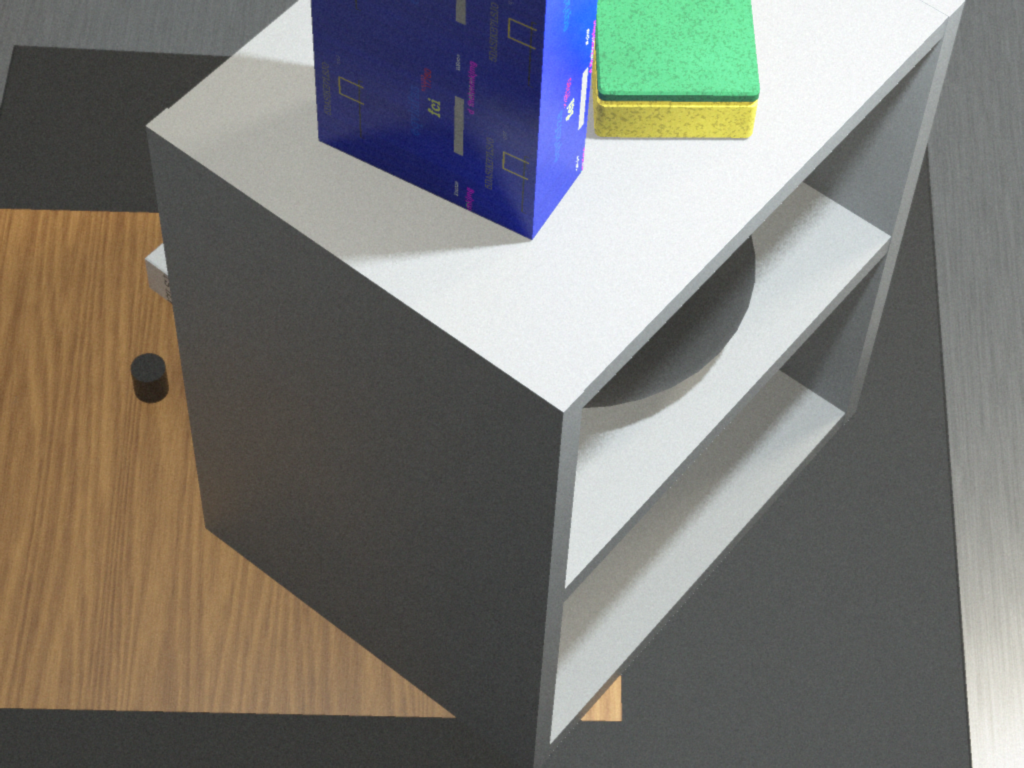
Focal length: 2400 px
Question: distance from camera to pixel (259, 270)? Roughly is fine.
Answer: Pixel (259, 270) sits 98 centimetres from the camera.

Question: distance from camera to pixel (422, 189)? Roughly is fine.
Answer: Pixel (422, 189) sits 95 centimetres from the camera.

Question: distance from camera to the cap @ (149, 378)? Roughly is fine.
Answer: The cap @ (149, 378) sits 125 centimetres from the camera.

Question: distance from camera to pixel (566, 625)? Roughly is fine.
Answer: Pixel (566, 625) sits 119 centimetres from the camera.

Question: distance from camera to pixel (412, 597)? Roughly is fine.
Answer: Pixel (412, 597) sits 111 centimetres from the camera.

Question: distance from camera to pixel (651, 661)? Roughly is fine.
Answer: Pixel (651, 661) sits 119 centimetres from the camera.

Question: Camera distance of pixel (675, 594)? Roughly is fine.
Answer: The camera sees pixel (675, 594) at a depth of 120 centimetres.

